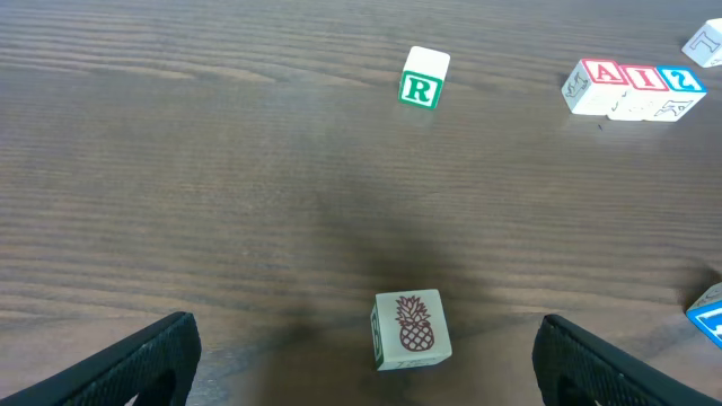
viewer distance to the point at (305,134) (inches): 10.0
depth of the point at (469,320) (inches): 7.6
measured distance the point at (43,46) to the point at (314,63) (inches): 8.3
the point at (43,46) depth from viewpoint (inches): 11.1
